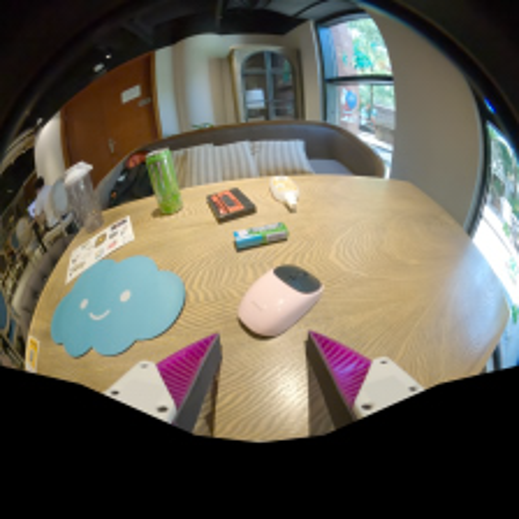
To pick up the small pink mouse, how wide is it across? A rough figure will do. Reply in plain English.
Approximately 2 inches.
